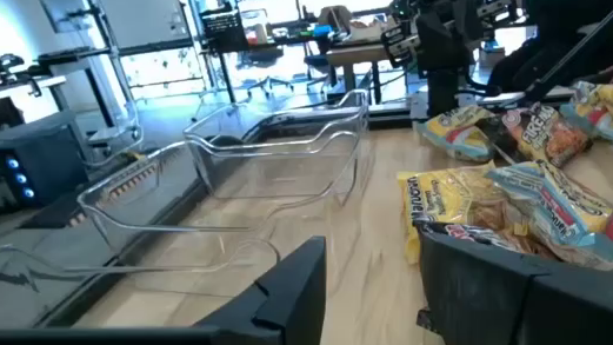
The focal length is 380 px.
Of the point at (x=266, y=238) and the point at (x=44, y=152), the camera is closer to the point at (x=266, y=238).
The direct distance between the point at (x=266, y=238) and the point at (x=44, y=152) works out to 3.1 metres.
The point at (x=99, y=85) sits 4.0 metres from the camera.
